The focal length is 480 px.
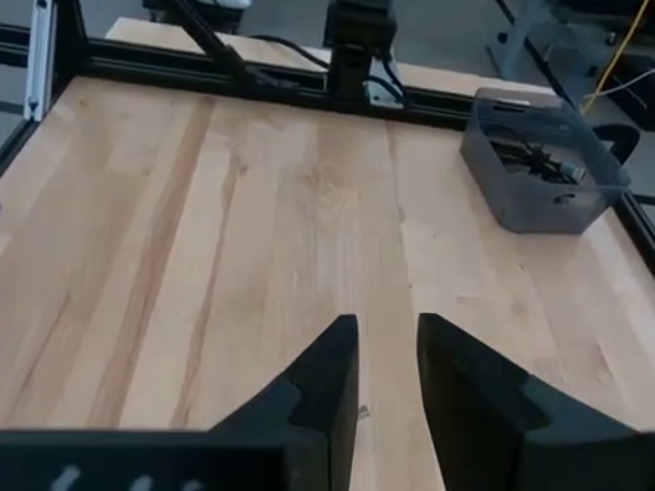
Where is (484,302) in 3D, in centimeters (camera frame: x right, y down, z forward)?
(15.5, 5.6, 46.7)

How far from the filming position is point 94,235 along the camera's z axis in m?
0.45

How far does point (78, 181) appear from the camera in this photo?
48.9 centimetres

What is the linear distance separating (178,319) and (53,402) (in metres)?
0.10

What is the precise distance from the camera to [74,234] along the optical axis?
442mm

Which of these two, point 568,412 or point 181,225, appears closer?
point 568,412

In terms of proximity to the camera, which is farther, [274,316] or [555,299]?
[555,299]

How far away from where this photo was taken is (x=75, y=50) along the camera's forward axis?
598mm

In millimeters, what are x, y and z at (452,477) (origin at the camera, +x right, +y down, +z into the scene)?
(22, 40, 82)

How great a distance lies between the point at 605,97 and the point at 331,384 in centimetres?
316.9

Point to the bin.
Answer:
(543, 169)

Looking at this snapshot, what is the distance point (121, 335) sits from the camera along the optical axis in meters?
0.38

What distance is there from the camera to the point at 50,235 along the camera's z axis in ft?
1.43

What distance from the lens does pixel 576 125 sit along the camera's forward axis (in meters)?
0.60

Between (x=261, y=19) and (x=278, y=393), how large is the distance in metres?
2.81

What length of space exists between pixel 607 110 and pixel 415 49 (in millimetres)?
1102

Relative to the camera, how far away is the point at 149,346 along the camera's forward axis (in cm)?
37.8

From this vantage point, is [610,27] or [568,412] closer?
[568,412]
